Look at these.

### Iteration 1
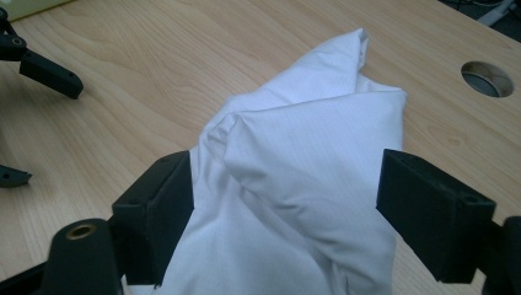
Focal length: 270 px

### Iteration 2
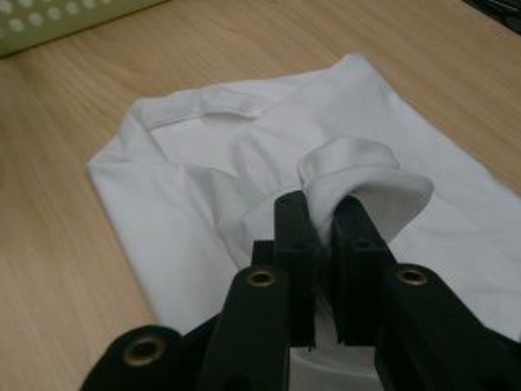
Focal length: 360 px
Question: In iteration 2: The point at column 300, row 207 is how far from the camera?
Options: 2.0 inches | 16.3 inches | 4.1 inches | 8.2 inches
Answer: 4.1 inches

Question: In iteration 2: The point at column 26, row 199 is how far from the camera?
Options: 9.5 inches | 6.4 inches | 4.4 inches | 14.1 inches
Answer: 9.5 inches

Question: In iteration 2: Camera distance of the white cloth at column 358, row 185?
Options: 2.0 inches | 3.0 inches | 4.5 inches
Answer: 4.5 inches

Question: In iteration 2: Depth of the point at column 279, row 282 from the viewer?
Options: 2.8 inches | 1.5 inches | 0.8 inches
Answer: 2.8 inches

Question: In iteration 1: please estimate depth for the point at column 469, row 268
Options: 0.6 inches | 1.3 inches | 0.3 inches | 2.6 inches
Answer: 2.6 inches

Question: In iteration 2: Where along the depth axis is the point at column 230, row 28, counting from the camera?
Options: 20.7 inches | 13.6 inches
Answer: 13.6 inches

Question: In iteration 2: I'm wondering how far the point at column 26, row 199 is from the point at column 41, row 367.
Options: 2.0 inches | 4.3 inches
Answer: 4.3 inches

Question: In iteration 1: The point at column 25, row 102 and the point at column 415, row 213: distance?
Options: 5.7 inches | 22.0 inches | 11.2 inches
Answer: 11.2 inches

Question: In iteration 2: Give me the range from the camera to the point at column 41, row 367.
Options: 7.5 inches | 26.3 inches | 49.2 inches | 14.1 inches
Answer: 7.5 inches

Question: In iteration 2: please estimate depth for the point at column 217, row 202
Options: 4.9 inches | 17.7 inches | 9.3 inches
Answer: 9.3 inches

